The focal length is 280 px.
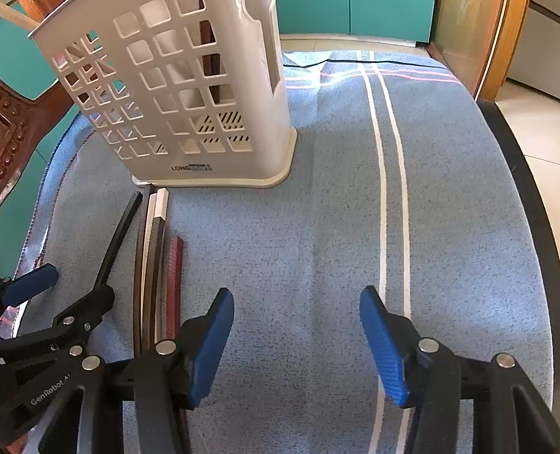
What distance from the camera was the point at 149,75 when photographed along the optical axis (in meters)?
0.112

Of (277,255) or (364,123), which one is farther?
(364,123)

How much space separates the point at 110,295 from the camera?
0.480 ft

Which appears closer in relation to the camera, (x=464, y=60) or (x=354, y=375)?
(x=354, y=375)

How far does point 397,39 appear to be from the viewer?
105.4 cm

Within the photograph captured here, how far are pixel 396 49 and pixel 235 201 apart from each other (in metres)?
1.370

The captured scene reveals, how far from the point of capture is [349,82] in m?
0.208

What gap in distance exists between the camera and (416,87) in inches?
7.57

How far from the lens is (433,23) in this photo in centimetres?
91.8

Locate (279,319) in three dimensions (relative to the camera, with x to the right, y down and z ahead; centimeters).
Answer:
(-0.1, 4.6, 13.1)

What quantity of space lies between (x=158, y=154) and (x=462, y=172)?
0.652ft

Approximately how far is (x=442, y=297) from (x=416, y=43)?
1.479m

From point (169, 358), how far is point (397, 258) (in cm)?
11.5

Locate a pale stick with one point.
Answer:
[5,10]

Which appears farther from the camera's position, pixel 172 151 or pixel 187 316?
pixel 172 151

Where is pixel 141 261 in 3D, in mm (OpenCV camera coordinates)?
(-87, 21, 157)

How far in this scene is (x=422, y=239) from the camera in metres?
0.134

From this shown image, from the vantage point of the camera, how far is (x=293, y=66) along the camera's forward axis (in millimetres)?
238
